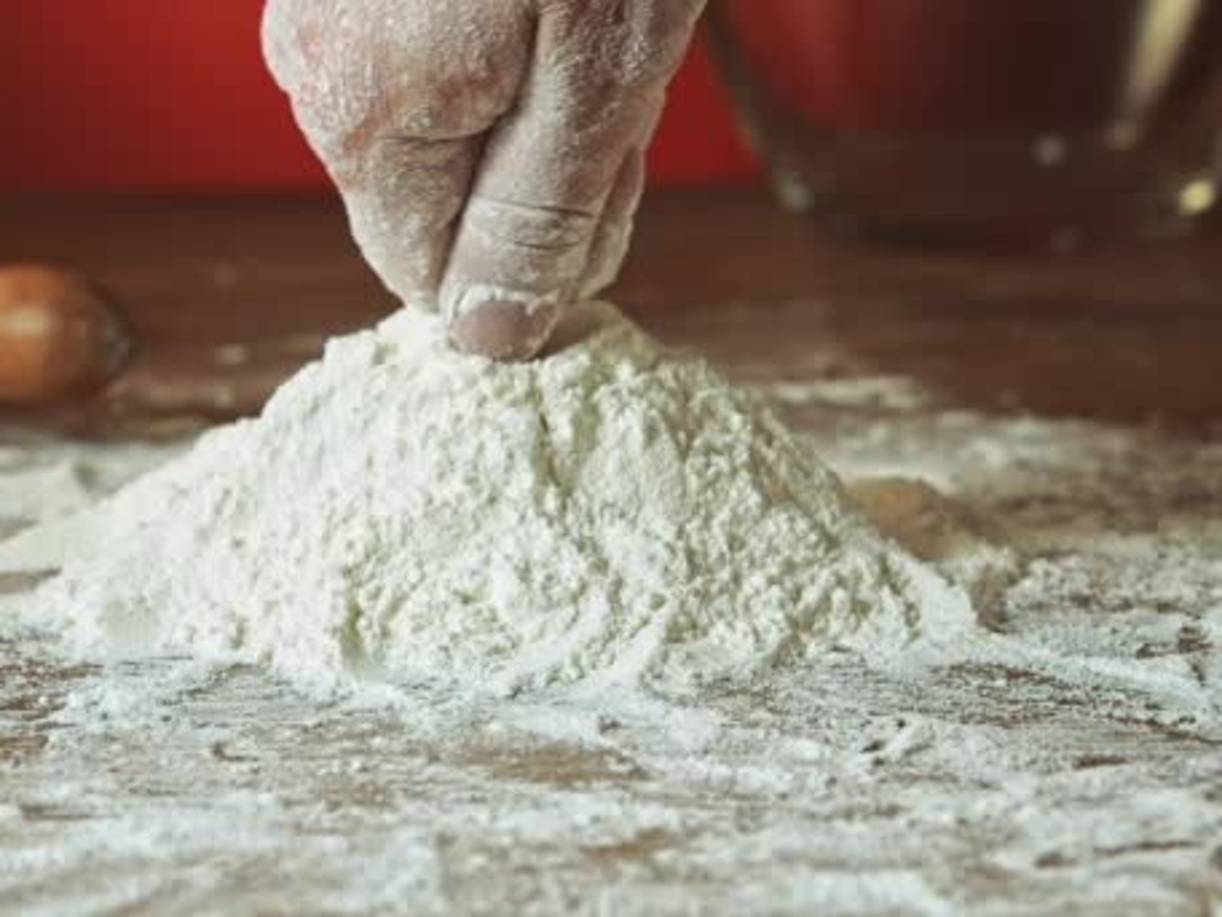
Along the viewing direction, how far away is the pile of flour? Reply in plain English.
The z-distance from the camera to the pile of flour is 567 millimeters.

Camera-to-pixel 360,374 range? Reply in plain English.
In this image, the depth of pixel 360,374 is roughly 589 millimeters.

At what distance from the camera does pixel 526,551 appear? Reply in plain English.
The depth of pixel 526,551 is 564 millimeters.

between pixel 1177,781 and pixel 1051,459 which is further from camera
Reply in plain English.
Measured from the camera, the farther of pixel 1177,781 and pixel 1051,459 is pixel 1051,459.

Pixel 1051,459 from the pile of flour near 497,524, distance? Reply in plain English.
As the crow flies, pixel 1051,459 to the pile of flour near 497,524 is 170 millimeters.

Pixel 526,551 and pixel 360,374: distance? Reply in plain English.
In the real scene, pixel 526,551 and pixel 360,374 are separated by 45 millimeters, point to point.

